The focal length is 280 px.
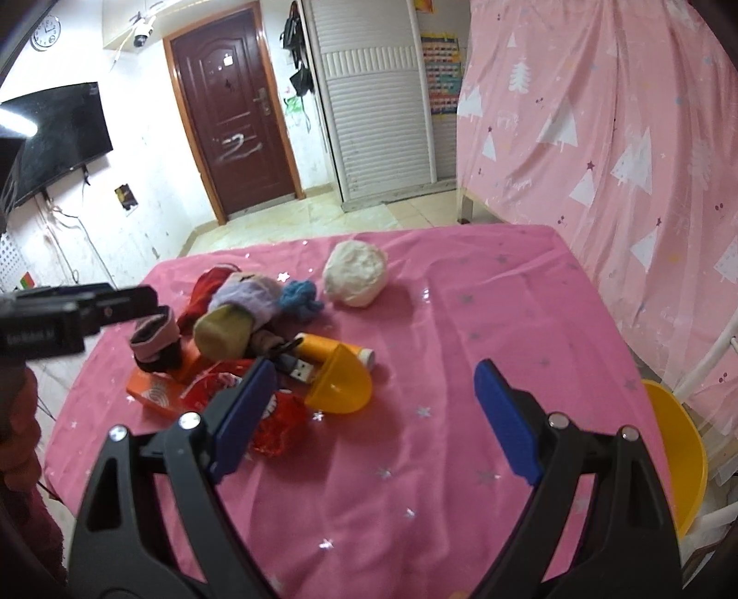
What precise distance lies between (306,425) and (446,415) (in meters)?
0.084

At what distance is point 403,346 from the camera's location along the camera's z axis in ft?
0.642

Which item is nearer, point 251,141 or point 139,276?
point 139,276

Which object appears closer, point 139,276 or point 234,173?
point 139,276

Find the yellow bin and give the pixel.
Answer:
(678, 456)

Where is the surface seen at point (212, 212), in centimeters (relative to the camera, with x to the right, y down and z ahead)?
(-159.1, -76.5, 239.4)

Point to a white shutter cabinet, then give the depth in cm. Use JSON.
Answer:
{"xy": [378, 92], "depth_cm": 161.8}

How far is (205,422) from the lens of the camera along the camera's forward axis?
0.219ft

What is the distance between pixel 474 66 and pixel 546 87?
52.2 cm

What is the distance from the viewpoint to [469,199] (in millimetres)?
1665

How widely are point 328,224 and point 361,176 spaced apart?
434mm

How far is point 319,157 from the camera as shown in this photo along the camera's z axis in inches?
92.61

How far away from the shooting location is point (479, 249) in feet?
0.873

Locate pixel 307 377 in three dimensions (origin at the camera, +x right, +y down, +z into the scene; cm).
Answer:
(-4.2, 5.4, 16.9)

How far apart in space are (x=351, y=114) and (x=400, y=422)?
2.009m

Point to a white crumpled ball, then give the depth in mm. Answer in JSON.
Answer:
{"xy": [355, 273], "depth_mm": 217}

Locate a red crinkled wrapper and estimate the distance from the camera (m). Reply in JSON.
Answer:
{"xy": [277, 426], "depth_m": 0.132}

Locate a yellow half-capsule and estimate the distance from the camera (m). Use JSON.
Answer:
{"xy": [339, 385], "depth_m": 0.150}

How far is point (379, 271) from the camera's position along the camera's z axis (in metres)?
0.217

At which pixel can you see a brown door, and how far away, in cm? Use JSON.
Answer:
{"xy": [230, 101], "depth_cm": 184.7}

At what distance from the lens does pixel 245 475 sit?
5.13 inches

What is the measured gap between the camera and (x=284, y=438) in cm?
13.0

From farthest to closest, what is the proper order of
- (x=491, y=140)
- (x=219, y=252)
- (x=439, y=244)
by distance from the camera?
(x=491, y=140)
(x=219, y=252)
(x=439, y=244)
